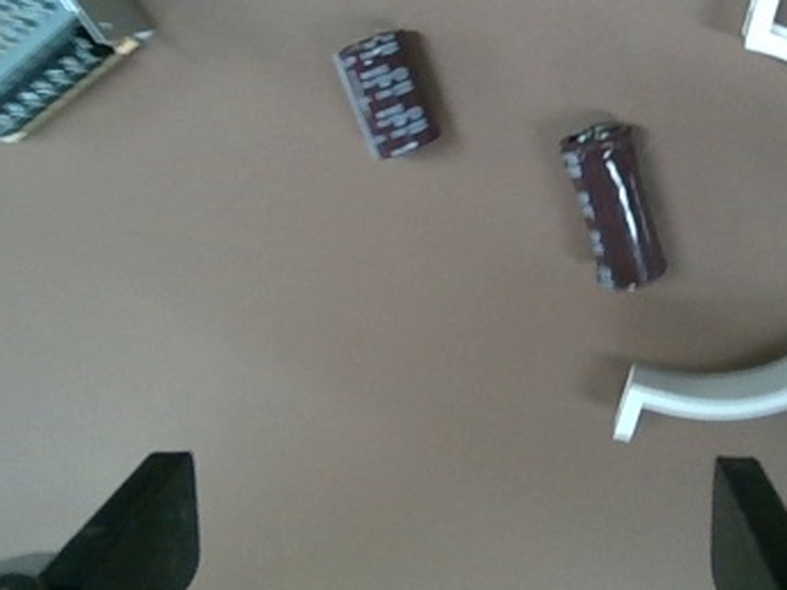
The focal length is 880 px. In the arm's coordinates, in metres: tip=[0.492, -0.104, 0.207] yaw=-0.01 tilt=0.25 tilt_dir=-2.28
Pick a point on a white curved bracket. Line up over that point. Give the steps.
White curved bracket: pixel (765, 389)
Where the gripper would land: (569, 178)
Gap right in the picture ~ 0.083 m
Gap up in the picture ~ -0.082 m
Picture right, in the arm's axes = (cos(yaw), sin(yaw)) = (cos(-0.01), sin(-0.01)) = (1.000, -0.010)
Picture up, in the arm's axes = (-sin(yaw), cos(yaw)) = (0.010, 1.000)
Move = gap right * picture right + gap up * picture up = 0.083 * (1.000, -0.010) + (-0.082) * (0.010, 1.000) = (0.082, -0.083) m
Goal = tip + move = (0.492, -0.104) + (0.082, -0.083) = (0.574, -0.187) m
Distance to move = sqrt(0.082**2 + (-0.083)**2) = 0.117 m
Lined up to begin with (within 0.02 m)? 0.117 >= 0.02, so no
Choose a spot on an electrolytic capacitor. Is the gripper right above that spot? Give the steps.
Electrolytic capacitor: pixel (600, 157)
Where the gripper would land: (569, 178)
Gap right in the picture ~ 0.014 m
Gap up in the picture ~ 0.016 m
Picture right, in the arm's axes = (cos(yaw), sin(yaw)) = (cos(-0.01), sin(-0.01)) = (1.000, -0.010)
Picture up, in the arm's axes = (-sin(yaw), cos(yaw)) = (0.010, 1.000)
Move = gap right * picture right + gap up * picture up = 0.014 * (1.000, -0.010) + 0.016 * (0.010, 1.000) = (0.014, 0.016) m
Goal = tip + move = (0.492, -0.104) + (0.014, 0.016) = (0.506, -0.088) m
Distance to move = sqrt(0.014**2 + 0.016**2) = 0.021 m
Lined up (within 0.02 m)? 0.021 >= 0.02, so no
